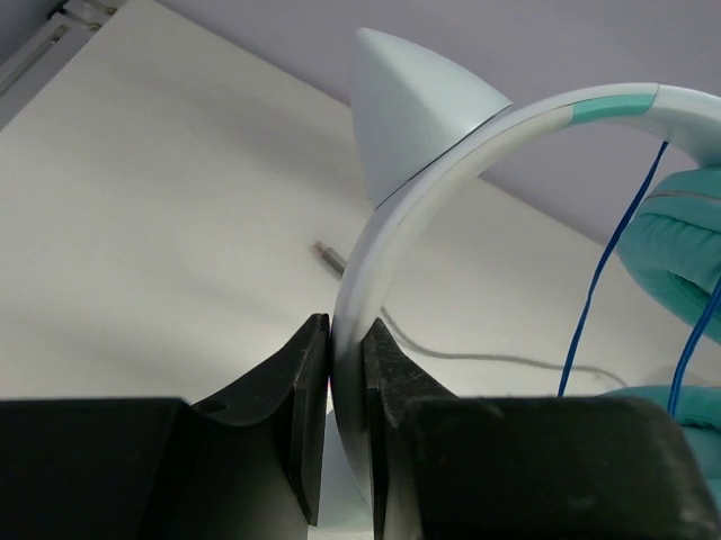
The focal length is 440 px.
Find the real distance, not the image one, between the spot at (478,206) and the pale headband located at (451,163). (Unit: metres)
about 0.442 metres

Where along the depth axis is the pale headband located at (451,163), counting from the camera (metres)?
about 0.113 metres

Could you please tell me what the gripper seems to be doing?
Gripping a pair of headphones

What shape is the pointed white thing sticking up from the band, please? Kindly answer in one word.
Triangular

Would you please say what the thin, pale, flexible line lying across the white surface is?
It is a cable with a plug on its end.

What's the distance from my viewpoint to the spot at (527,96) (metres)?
about 0.447 metres

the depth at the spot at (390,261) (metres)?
about 0.120 metres

